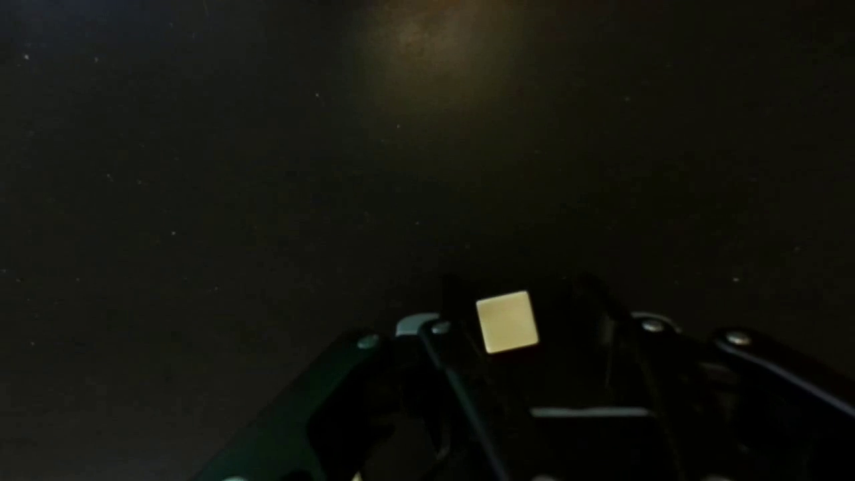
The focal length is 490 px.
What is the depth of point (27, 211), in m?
0.187
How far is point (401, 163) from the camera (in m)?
0.184
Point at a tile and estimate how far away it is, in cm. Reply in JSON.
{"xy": [507, 321], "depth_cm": 17.5}
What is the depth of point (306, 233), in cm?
18.2
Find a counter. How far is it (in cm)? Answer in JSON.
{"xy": [200, 168], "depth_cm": 18.6}
